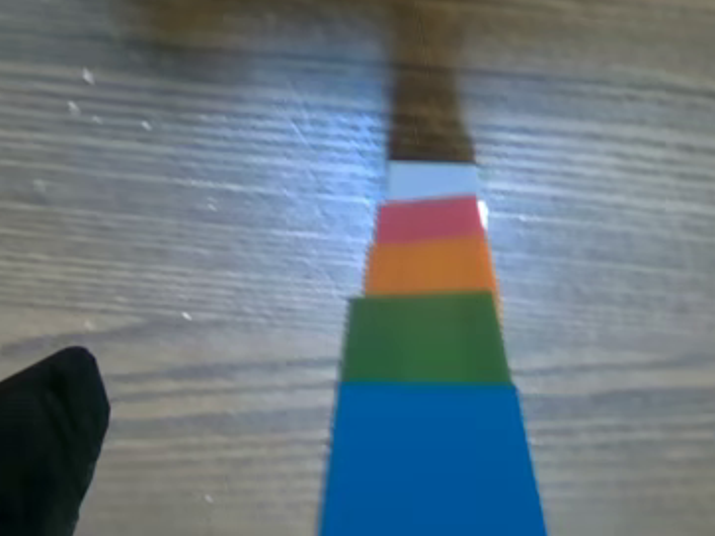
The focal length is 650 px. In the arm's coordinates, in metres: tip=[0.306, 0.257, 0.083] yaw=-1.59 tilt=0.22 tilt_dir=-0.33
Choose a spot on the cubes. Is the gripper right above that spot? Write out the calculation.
Cubes: at (429, 362)
Spot straight below the gripper: (416, 382)
Offset right in the picture ~ 0.002 m
Offset up in the picture ~ 0.000 m
Picture right, in the arm's axes = (cos(yaw), sin(yaw)) = (cos(-1.59), sin(-1.59)) = (-0.019, -1.000)
Picture up, in the arm's axes = (-sin(yaw), cos(yaw)) = (1.000, -0.019)
Move = offset right * picture right + offset up * picture up = 0.002 * (-0.019, -1.000) + 0.000 * (1.000, -0.019) = (0.000, -0.002) m
Goal = tip + move = (0.306, 0.257) + (0.000, -0.002) = (0.306, 0.255) m
Length of the move = sqrt(0.000**2 + (-0.002)**2) = 0.002 m
Lined up (within 0.02 m)? 0.002 < 0.02, so yes
